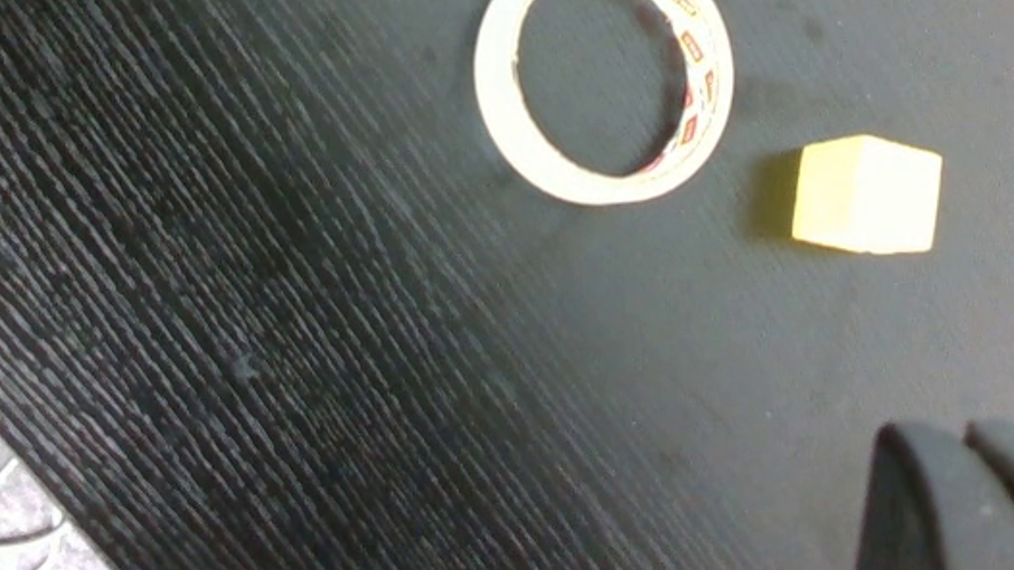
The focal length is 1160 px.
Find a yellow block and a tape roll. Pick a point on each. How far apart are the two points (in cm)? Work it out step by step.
Yellow block: at (866, 191), depth ≈ 44.9 cm
Tape roll: at (606, 70), depth ≈ 45.5 cm
Difference across the image ≈ 11.0 cm
Depth difference = 45.5 − 44.9 = 0.6 cm
Distance = √(difference across the image² + depth difference²) = √(11.0² + 0.6²) = 11.0 cm
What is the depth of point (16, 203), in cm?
36.9
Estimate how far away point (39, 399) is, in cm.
36.6
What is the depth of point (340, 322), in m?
0.406
